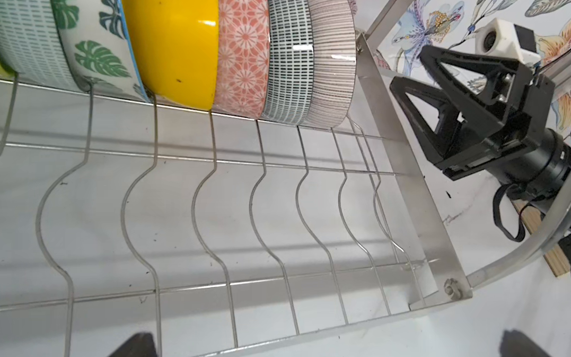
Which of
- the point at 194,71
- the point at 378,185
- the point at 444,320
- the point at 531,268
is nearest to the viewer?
the point at 194,71

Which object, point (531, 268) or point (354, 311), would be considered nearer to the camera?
point (354, 311)

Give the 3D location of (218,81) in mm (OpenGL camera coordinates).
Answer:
(-43, 60, -238)

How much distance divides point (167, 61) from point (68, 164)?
0.10 meters

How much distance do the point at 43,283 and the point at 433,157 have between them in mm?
292

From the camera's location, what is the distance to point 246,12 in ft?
0.72

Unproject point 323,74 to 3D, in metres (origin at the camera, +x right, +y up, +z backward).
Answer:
(0.029, 0.071, -0.253)

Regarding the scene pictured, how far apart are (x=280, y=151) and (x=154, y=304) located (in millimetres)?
159

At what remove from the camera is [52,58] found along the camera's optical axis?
0.645 feet

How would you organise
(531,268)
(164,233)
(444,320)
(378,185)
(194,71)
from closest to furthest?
1. (194,71)
2. (164,233)
3. (444,320)
4. (378,185)
5. (531,268)

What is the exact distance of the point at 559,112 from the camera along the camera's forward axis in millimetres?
614

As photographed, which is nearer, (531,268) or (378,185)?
(378,185)

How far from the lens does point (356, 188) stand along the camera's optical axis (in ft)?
1.20

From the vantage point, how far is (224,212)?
11.41 inches

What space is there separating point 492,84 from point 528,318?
0.27 meters

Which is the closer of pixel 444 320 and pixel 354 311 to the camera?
pixel 354 311

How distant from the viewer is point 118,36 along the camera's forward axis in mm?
195

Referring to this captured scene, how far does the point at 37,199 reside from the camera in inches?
9.57

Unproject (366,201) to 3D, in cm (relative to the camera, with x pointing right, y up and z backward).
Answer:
(8.4, -2.1, -36.0)

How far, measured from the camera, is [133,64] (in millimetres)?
206

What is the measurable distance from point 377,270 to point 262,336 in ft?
0.39

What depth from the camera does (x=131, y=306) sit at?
9.27 inches

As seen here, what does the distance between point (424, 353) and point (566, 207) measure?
0.528 feet
